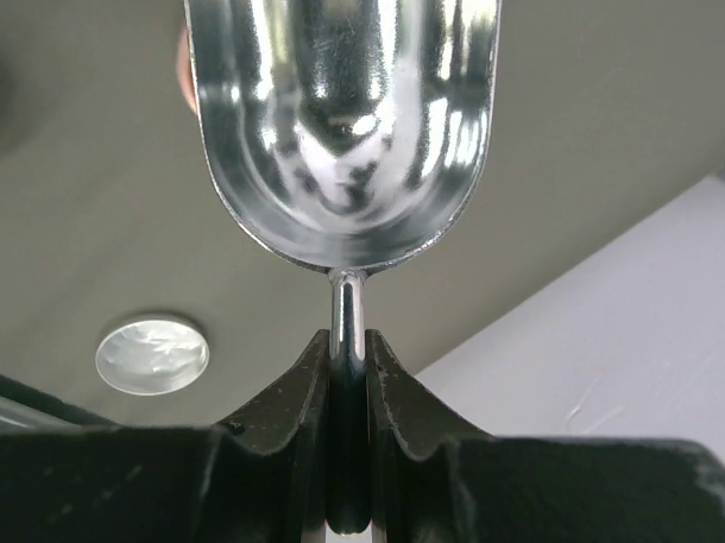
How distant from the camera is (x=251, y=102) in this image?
9.5cm

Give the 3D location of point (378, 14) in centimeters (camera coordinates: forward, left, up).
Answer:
(8.8, -0.3, 4.9)

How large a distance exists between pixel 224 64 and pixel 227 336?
34.8cm

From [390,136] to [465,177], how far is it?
0.020 meters

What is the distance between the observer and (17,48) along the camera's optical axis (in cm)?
24.4

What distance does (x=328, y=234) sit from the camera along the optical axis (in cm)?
10.4

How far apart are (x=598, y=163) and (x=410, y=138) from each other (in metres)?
0.409

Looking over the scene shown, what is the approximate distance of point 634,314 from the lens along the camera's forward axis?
0.522 m

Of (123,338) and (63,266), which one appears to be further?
(123,338)

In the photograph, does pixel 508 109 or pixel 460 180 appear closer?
pixel 460 180

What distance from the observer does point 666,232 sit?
0.558 metres

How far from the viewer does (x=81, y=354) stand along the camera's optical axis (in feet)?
1.221

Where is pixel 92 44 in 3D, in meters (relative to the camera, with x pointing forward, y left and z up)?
(0.254, 0.148, 0.124)

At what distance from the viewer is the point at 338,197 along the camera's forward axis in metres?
0.102

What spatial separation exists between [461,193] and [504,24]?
27.9 cm

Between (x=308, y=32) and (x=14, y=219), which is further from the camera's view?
(x=14, y=219)

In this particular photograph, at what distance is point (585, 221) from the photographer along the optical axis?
48.7 centimetres

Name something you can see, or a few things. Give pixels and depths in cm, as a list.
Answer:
- shiny metal scoop [341,119]: 9.7 cm
